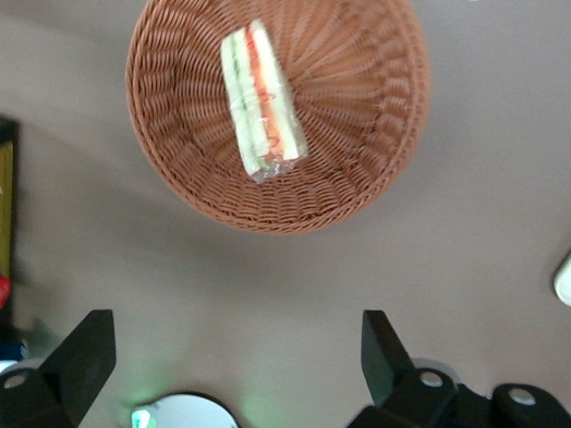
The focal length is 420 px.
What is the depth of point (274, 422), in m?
0.659
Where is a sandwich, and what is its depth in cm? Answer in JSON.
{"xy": [262, 102], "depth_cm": 37.2}
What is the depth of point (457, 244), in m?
0.516
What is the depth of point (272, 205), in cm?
47.9
